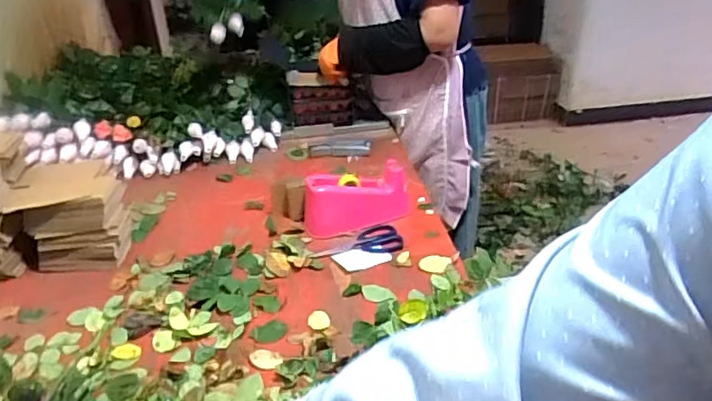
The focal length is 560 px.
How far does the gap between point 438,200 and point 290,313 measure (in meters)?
0.78

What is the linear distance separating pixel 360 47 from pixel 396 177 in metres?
0.40

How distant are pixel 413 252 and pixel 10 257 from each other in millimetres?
714

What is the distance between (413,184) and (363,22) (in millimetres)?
528

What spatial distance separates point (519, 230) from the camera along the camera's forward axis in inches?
98.69

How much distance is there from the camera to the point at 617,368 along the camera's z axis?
231 mm

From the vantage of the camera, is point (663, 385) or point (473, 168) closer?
point (663, 385)

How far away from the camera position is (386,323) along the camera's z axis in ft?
2.38

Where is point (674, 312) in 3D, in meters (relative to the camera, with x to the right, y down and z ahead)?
(0.124, 0.044, 0.221)

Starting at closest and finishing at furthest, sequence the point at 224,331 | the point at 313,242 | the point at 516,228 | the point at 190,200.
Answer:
the point at 224,331 → the point at 313,242 → the point at 190,200 → the point at 516,228

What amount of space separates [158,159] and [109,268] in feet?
1.27

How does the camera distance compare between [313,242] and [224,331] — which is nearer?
[224,331]

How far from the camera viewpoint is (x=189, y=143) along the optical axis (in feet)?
4.44

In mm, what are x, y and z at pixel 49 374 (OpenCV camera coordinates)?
(-438, 248, 806)

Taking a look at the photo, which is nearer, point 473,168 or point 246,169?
point 246,169

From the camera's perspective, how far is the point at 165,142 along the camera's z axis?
53.01 inches

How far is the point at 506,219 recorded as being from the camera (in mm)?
2602

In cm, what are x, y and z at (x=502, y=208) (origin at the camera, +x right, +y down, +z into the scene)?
(69.5, 4.0, 268.6)

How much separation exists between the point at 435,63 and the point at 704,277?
1272 millimetres

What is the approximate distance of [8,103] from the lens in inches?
50.08

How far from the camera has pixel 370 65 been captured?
1.38 meters

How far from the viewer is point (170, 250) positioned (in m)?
1.06

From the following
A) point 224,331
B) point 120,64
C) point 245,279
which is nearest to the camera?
point 224,331
